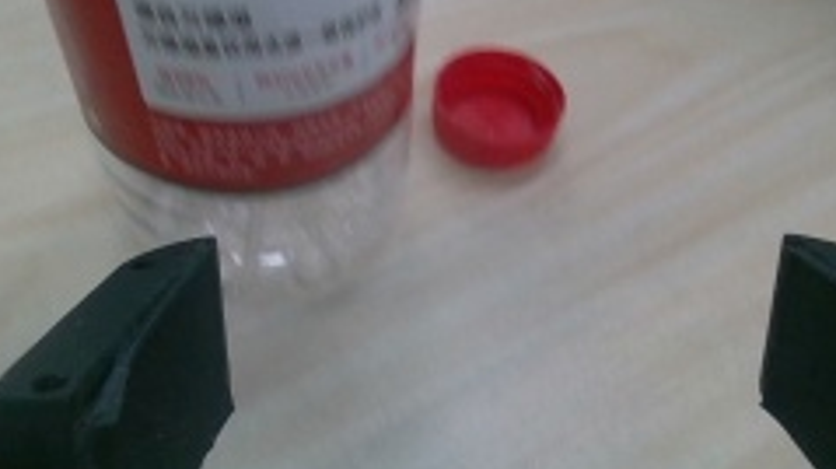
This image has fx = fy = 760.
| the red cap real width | 0.032 m |
